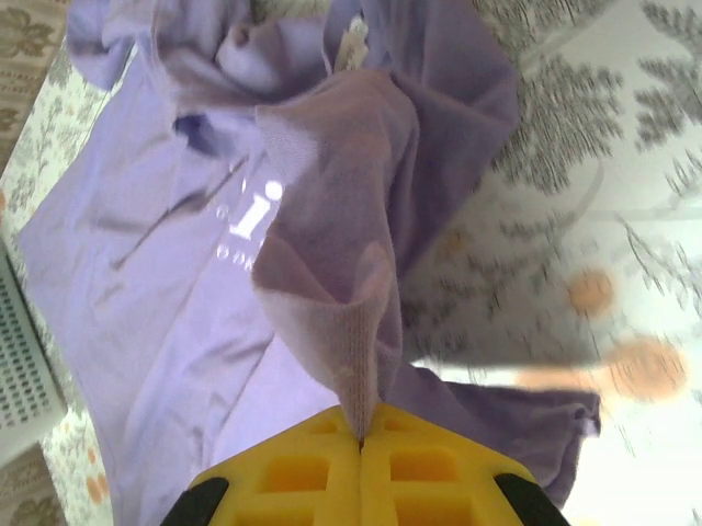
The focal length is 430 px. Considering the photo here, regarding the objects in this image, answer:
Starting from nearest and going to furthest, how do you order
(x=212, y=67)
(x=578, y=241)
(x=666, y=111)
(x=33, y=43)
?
(x=666, y=111) < (x=578, y=241) < (x=212, y=67) < (x=33, y=43)

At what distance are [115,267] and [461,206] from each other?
1.189ft

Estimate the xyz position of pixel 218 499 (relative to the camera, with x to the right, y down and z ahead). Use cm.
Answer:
(-1.8, 3.2, 5.8)

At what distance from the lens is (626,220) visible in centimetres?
17.8

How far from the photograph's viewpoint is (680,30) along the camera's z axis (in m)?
0.159

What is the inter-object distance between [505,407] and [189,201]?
274mm

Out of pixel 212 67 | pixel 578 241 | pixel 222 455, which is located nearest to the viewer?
pixel 578 241

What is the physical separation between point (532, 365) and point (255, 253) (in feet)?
0.606

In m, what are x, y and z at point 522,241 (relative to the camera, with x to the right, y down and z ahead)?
(0.080, -0.010, 0.203)

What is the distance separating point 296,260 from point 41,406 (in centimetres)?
59.9

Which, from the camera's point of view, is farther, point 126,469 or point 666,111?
point 126,469

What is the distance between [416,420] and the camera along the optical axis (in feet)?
0.266

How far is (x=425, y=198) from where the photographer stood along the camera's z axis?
8.21 inches

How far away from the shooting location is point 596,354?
19.3cm

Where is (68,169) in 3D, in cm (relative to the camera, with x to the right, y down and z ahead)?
(-30.5, -10.0, 45.3)

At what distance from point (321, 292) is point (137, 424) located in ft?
1.411

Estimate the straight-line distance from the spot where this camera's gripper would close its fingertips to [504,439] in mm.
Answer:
117

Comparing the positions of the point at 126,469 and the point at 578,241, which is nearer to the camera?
the point at 578,241

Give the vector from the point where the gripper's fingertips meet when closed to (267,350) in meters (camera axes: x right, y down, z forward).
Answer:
(-0.065, 0.028, 0.219)

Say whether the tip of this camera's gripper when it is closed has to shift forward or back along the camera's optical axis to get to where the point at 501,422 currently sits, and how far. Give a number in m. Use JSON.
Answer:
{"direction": "forward", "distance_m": 0.091}

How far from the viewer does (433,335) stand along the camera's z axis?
0.781 ft

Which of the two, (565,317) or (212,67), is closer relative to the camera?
(565,317)

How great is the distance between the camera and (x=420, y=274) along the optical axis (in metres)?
0.237

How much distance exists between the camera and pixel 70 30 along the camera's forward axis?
1.161ft

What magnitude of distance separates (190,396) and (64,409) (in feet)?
1.016

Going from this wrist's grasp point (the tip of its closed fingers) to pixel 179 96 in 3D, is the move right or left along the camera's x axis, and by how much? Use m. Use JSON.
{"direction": "left", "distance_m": 0.090}

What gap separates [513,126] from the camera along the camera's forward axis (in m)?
0.195
